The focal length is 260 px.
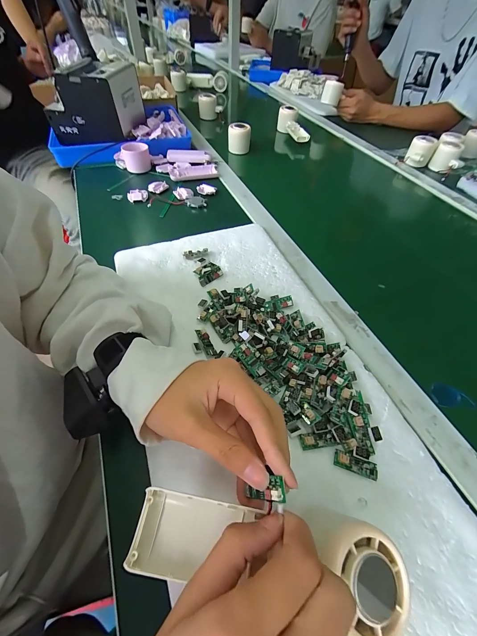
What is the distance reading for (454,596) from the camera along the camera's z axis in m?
0.193

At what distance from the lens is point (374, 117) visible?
82.6cm

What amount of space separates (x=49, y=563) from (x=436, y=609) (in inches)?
14.51

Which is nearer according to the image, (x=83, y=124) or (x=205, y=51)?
(x=83, y=124)

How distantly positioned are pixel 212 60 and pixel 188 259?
153.0 centimetres

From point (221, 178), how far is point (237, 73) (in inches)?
39.10

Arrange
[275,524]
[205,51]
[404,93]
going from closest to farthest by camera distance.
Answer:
1. [275,524]
2. [404,93]
3. [205,51]

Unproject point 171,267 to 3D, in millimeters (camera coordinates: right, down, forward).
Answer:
(-101, -76, 396)

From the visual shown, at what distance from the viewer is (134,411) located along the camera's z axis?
19.8 centimetres

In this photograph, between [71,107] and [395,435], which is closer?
[395,435]

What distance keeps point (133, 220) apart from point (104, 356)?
378 mm

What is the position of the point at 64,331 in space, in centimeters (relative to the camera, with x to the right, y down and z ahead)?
(-17.1, 1.3, 25.8)

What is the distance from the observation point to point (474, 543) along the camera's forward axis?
212 mm

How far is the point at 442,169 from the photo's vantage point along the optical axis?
25.41 inches

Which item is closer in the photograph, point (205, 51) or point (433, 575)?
point (433, 575)

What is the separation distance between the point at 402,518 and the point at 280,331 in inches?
7.90

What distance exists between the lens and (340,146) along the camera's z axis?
2.765 ft

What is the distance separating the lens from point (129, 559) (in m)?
0.158

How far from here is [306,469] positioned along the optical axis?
23.9 centimetres

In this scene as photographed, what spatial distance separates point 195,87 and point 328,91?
1.728ft

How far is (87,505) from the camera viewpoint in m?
0.335

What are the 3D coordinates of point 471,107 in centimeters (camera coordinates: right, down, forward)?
(71.0, -64.2, 79.9)

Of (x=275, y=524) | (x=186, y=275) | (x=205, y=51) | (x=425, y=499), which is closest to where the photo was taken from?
(x=275, y=524)
